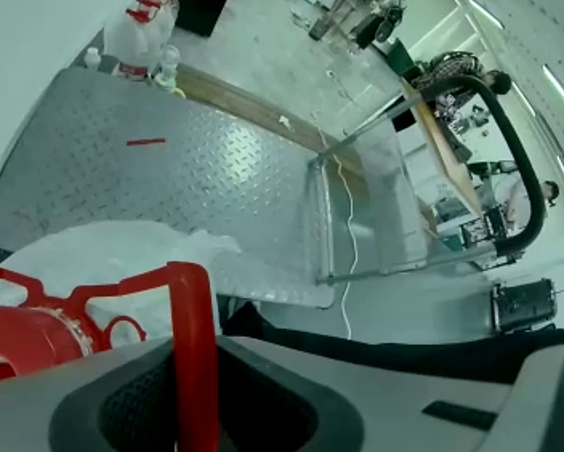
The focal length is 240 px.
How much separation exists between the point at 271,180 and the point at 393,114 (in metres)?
0.48

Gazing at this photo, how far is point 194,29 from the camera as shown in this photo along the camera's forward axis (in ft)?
5.50

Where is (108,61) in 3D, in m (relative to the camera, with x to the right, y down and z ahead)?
(-0.750, -0.796, 0.799)

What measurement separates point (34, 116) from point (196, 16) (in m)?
1.87

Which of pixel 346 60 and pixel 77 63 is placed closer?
pixel 77 63

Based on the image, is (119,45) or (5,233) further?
(119,45)

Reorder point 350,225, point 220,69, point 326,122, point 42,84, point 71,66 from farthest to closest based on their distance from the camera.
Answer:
point 326,122, point 220,69, point 350,225, point 71,66, point 42,84

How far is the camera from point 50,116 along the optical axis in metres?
0.44

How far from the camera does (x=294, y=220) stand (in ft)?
2.92

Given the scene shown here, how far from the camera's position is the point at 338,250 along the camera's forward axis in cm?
132.6

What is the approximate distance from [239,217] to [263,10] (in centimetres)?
366.7

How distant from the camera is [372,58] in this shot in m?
5.15

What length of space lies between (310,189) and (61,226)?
2.845ft

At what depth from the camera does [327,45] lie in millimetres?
3563

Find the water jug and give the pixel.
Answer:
(104,252)

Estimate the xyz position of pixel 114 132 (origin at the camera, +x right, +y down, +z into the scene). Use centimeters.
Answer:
(-46.5, -28.1, 55.7)

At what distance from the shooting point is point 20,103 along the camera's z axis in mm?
353

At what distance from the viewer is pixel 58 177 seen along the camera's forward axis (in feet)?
1.41
